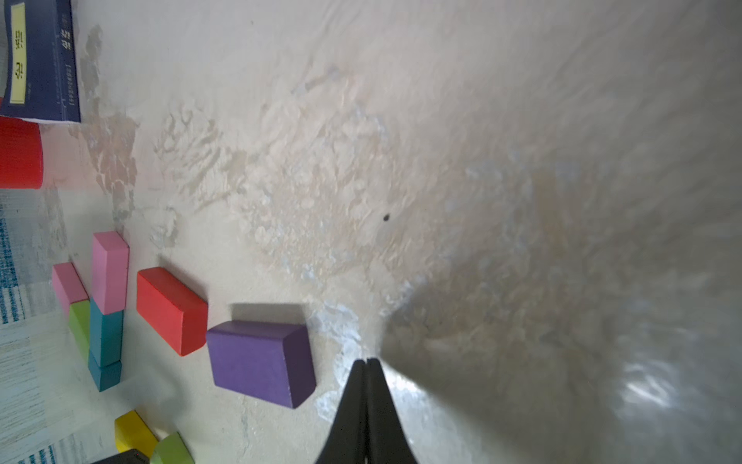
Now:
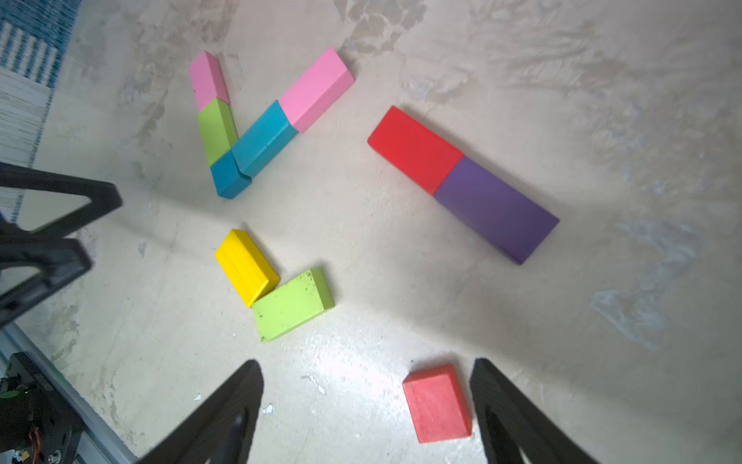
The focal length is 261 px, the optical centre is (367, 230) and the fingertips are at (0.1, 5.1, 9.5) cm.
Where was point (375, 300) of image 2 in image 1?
[210, 449]
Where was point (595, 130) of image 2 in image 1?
[254, 229]
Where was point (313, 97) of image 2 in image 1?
[103, 281]
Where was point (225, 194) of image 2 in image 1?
[105, 386]
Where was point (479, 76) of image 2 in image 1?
[179, 209]
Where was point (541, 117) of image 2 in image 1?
[222, 232]
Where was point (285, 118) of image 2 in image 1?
[99, 309]
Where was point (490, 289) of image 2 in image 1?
[261, 417]
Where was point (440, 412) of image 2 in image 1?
out of view
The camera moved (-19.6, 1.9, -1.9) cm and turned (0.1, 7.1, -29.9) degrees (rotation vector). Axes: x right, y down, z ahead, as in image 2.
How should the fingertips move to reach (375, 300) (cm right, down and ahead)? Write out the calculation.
Match in image 1: (210, 449)
Lens distortion: small
Without the rotation = (210, 449) rotated by (-0.1, -7.1, 29.9) degrees = (60, 346)
Parallax in x = 60 - 375 = -315 px
Pixels from centre = 60 - 367 = -307 px
Depth = (focal length * move right - pixels from centre * move ahead) / parallax = (261 * (-19.6) - (-307) * (-1.9)) / (-315) = (-5115.6 - 583.3) / (-315) = -5698.9 / (-315) = 18.1 cm
Right of the camera ≈ 0.6 cm
Down from the camera ≈ 4.5 cm
From the fingertips = (right, down, depth) - fingertips = (0.6, 4.5, 18.1) - (0.1, 5.1, 9.5) = (0.5, -0.6, 8.6) cm
Is that point where the fingertips would close? no
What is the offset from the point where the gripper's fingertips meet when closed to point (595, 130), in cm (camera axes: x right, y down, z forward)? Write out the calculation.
Match in image 1: (254, 229)
Lens distortion: small
Without the rotation = (254, 229) rotated by (-0.1, -7.1, 29.9) degrees = (232, 161)
Parallax in x = 232 - 595 = -363 px
Pixels from centre = 232 - 367 = -135 px
Depth = (focal length * move right - pixels from centre * move ahead) / parallax = (261 * (-19.6) - (-135) * (-1.9)) / (-363) = (-5115.6 - 256.5) / (-363) = -5372.1 / (-363) = 14.8 cm
Right of the camera ≈ 13.0 cm
Down from the camera ≈ -5.3 cm
From the fingertips = (right, down, depth) - fingertips = (13.0, -5.3, 14.8) - (0.1, 5.1, 9.5) = (12.9, -10.4, 5.3) cm
Is that point where the fingertips would close? no
